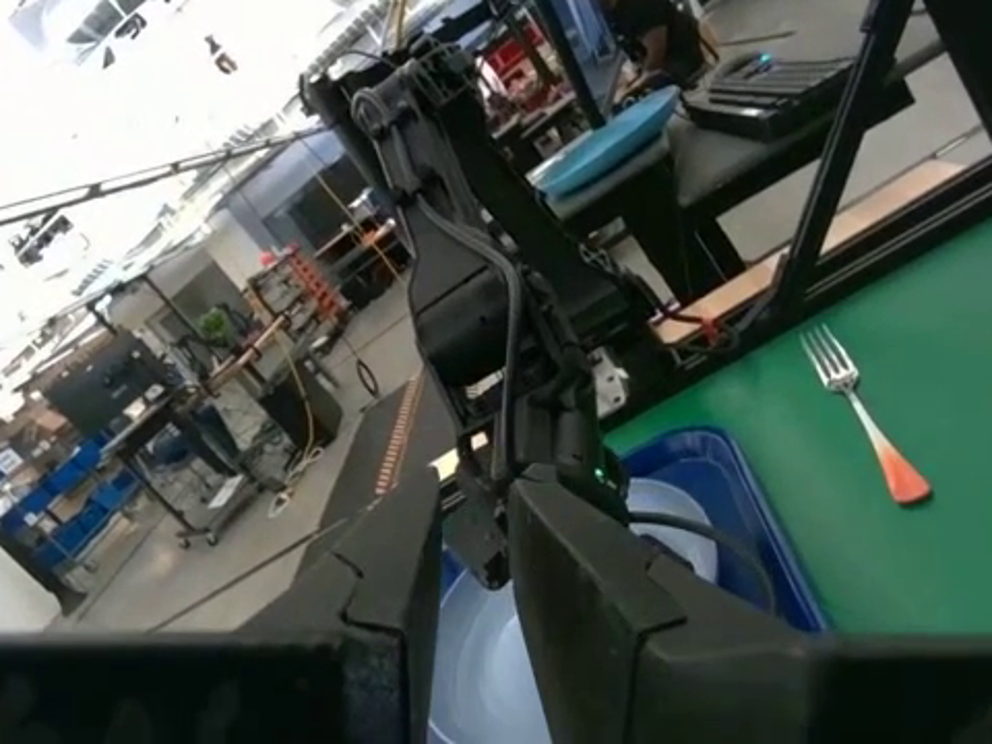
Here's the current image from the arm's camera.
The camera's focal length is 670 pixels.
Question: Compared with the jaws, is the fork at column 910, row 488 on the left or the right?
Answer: right

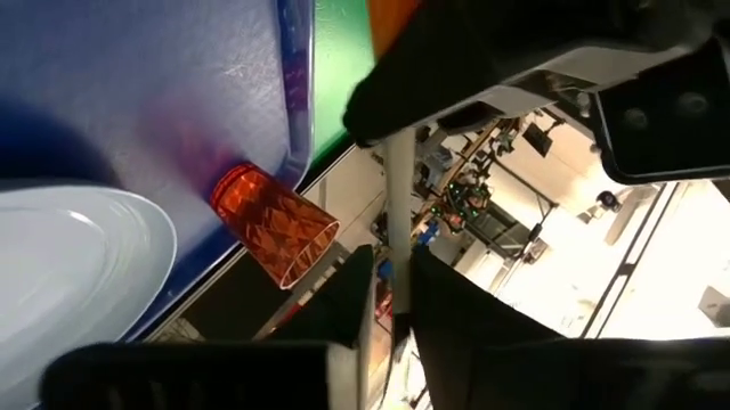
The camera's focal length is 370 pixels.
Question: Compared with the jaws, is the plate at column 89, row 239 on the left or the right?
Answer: left

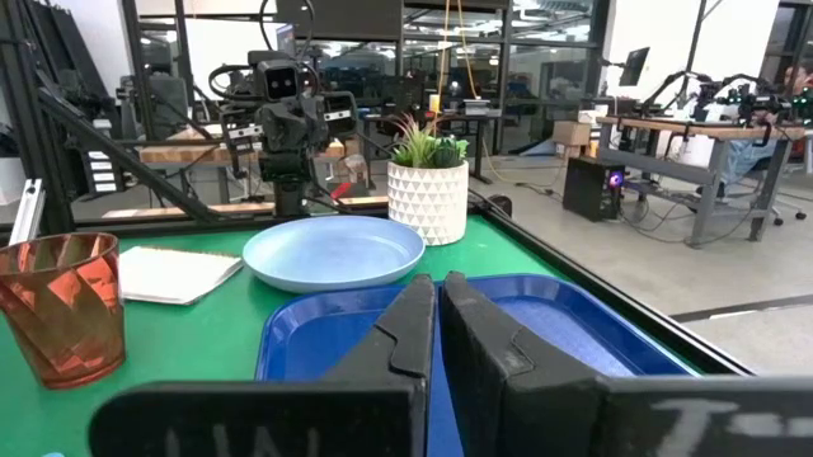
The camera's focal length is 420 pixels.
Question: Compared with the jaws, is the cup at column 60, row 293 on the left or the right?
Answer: left

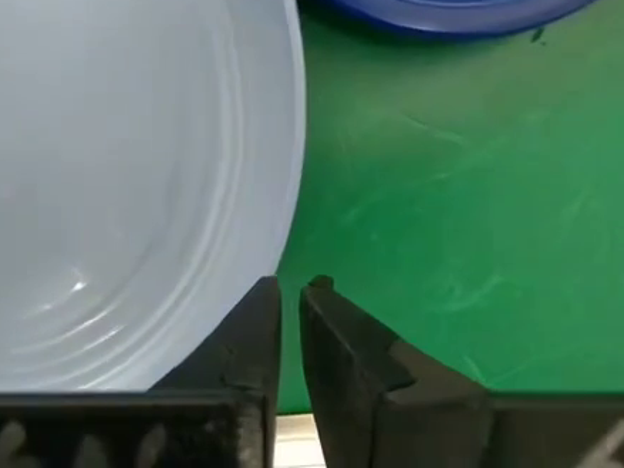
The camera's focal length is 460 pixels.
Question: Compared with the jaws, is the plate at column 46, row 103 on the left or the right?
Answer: left

